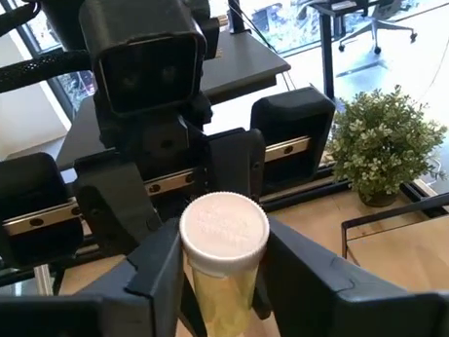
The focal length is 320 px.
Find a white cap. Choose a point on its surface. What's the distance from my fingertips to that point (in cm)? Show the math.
Where the fingertips would meet: at (226, 229), depth ≈ 10.9 cm
White cap: at (224, 223), depth ≈ 9.1 cm
Forward = object depth − fingertip depth = 9.1 − 10.9 = -1.8 cm
Right of the fingertips ≈ -0.2 cm
Down from the fingertips ≈ -0.5 cm
Straight-line distance = √(forward² + right² + down²) = √((-1.8)² + (-0.2)² + (-0.5)²) = 1.9 cm
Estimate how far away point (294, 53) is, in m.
3.17
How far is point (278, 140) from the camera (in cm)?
17.7
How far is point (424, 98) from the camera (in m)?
2.19
